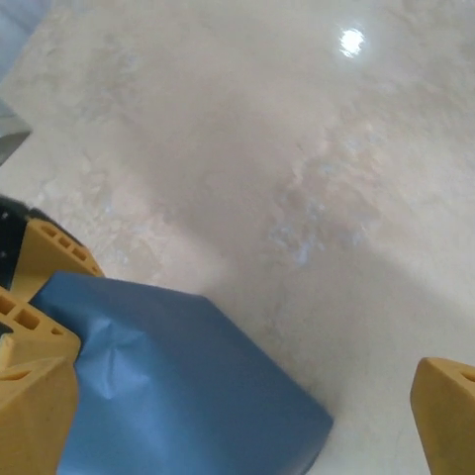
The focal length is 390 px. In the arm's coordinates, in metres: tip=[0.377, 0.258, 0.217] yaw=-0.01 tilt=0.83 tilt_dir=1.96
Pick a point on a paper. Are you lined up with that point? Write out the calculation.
Paper: pixel (174, 385)
Where the gripper would land if it went straight down: (360, 358)
Gap right in the picture ≈ -0.063 m
Gap up in the picture ≈ -0.010 m
Picture right, in the arm's axes = (cos(yaw), sin(yaw)) = (cos(-0.01), sin(-0.01)) = (1.000, -0.010)
Picture up, in the arm's axes = (-sin(yaw), cos(yaw)) = (0.010, 1.000)
Move = gap right × picture right + gap up × picture up = -0.063 × (1.000, -0.010) + (-0.010) × (0.010, 1.000) = (-0.063, -0.009) m
New position = tip + move = (0.377, 0.258) + (-0.063, -0.009) = (0.314, 0.249) m
Distance to move = √((-0.063)² + (-0.009)²) = 0.064 m
Lined up (within 0.02 m)? 0.064 ≥ 0.02, so no
